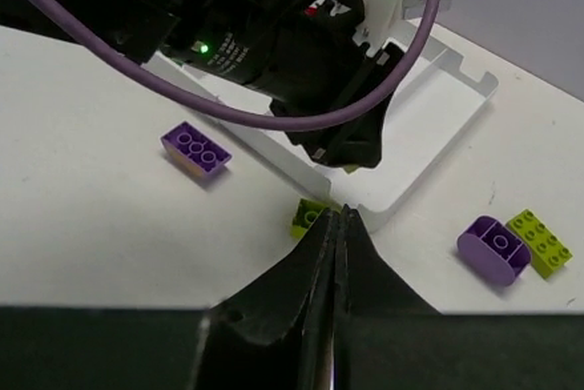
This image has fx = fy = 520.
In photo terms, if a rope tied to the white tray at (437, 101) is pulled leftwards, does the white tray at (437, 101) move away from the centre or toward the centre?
Toward the centre.

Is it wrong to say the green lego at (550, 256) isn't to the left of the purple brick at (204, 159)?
No.

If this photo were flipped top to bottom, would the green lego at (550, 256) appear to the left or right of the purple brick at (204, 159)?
Right.

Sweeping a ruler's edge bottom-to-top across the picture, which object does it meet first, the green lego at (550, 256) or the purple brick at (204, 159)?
The green lego.

